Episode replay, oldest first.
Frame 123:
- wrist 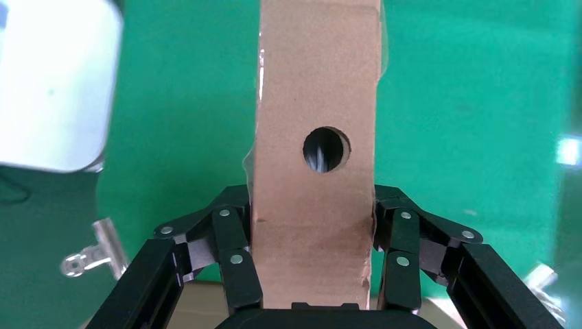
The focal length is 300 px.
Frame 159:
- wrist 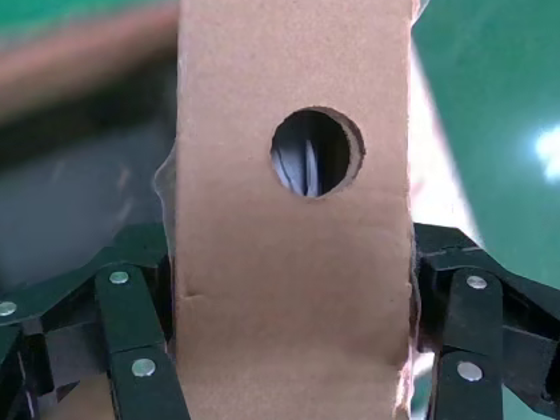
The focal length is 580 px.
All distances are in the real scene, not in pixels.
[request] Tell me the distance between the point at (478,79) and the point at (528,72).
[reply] ~72 millimeters
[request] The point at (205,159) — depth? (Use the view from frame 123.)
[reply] ~394 millimeters
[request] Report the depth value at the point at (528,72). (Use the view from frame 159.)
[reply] ~705 millimeters
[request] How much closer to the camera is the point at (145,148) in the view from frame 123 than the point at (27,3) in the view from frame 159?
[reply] 131 millimeters
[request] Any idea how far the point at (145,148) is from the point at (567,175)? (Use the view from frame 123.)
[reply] ~561 millimeters
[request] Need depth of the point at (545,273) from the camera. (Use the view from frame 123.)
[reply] ~395 millimeters
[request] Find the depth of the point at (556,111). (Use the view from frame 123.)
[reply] ~396 millimeters
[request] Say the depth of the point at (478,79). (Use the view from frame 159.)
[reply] ~685 millimeters
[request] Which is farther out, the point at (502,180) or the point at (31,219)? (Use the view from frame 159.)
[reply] The point at (502,180)
